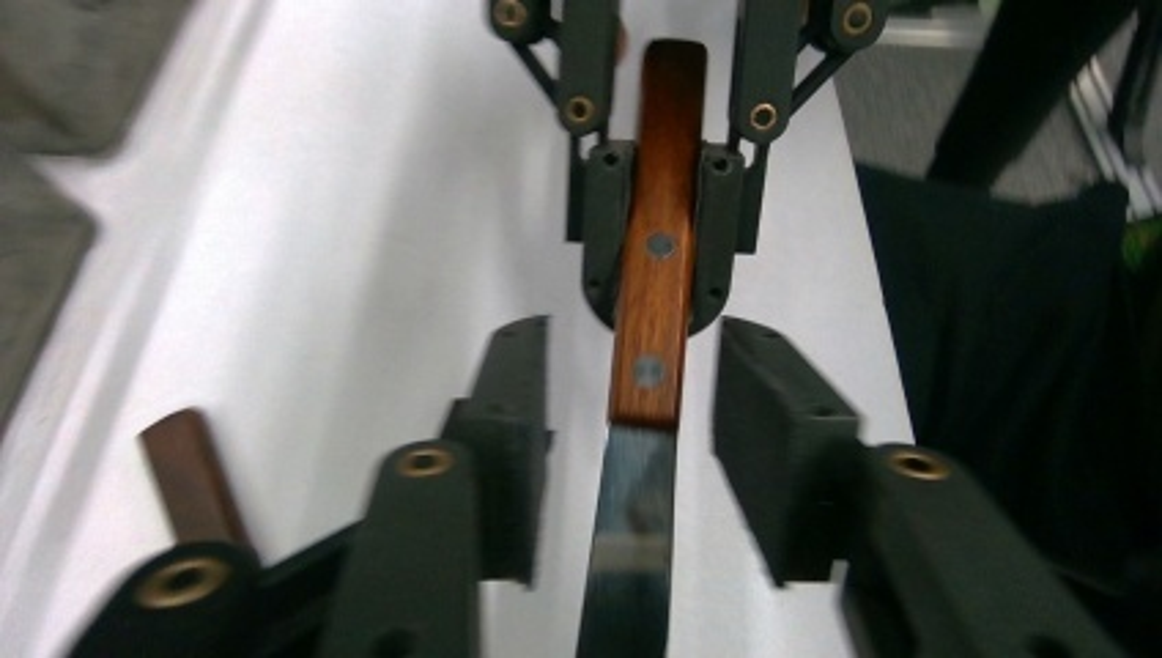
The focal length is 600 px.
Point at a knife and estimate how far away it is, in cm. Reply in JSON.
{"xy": [626, 585], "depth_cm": 7.7}
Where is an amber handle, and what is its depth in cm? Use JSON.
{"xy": [650, 324], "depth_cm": 9.2}
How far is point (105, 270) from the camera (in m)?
0.193
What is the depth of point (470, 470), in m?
0.065
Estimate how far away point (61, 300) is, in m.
0.186
